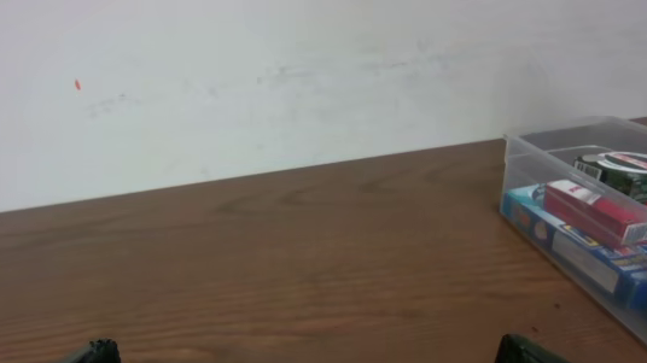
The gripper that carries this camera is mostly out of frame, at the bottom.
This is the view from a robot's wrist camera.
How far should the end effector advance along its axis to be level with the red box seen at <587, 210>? approx. 24.1 cm
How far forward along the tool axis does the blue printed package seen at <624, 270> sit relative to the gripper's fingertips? approx. 18.5 cm
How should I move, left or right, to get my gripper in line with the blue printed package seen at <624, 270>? right
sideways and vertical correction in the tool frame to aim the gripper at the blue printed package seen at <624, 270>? right: 25.7 cm, down: 9.9 cm
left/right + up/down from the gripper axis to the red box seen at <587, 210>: right: 25.6 cm, down: 7.2 cm
